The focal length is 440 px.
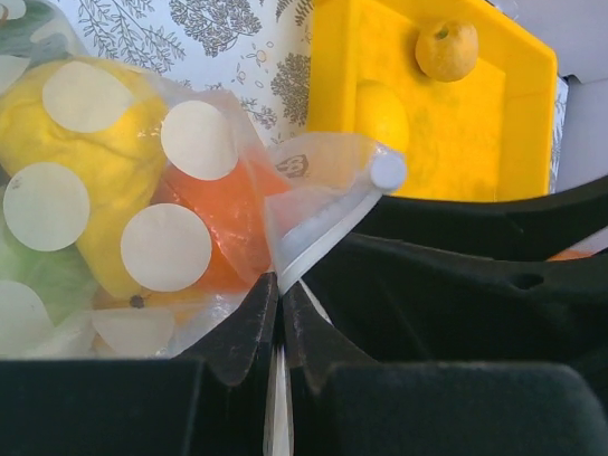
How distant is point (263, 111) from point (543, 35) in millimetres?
533

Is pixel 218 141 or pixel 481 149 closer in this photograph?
pixel 218 141

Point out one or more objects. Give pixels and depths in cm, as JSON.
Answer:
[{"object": "yellow lemon", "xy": [81, 173], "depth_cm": 15.0}]

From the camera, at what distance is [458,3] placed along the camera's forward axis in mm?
431

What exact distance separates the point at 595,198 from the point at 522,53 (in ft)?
1.512

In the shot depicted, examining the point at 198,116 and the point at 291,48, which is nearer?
the point at 198,116

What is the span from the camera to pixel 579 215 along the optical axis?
0.167 metres

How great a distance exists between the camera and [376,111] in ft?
1.144

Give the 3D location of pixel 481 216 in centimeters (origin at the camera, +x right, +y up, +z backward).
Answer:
(7.0, 0.5, -17.7)

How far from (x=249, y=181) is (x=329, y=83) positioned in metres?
0.211

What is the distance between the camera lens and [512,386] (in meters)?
0.033

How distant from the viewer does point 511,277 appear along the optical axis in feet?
0.411

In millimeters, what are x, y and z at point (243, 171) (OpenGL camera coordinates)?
(-23, 21, -164)

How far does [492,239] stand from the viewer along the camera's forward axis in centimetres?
17.9

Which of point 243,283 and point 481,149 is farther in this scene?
point 481,149

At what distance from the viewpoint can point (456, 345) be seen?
0.141 meters

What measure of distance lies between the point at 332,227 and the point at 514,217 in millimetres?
77

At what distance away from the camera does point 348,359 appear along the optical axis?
0.079 m
